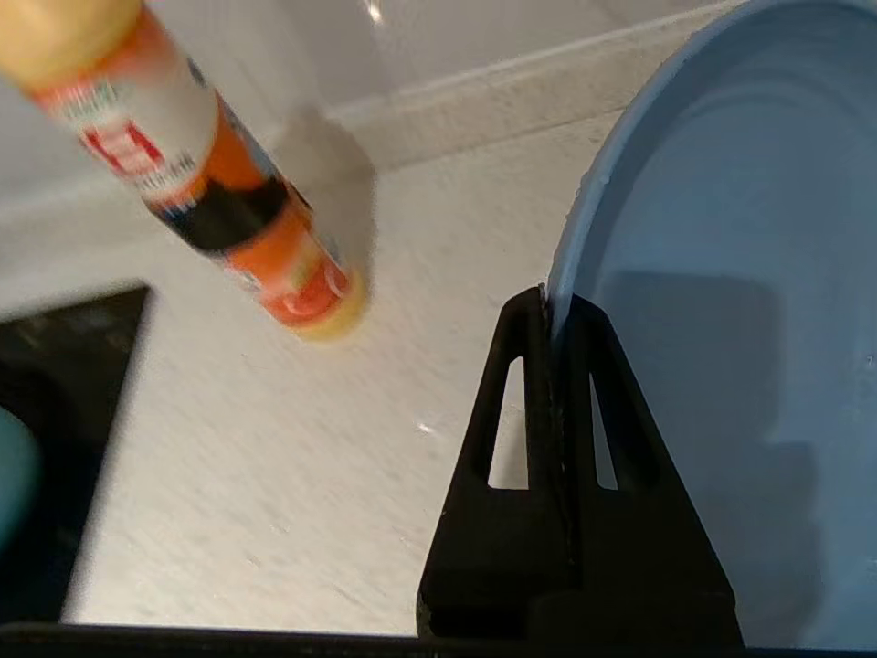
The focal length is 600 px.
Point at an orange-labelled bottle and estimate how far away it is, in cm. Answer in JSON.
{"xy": [90, 56], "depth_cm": 20.4}
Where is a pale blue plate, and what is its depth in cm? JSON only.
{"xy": [781, 249], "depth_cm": 18.4}
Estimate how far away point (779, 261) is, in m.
0.185
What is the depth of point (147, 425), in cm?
37.1
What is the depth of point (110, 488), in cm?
35.2
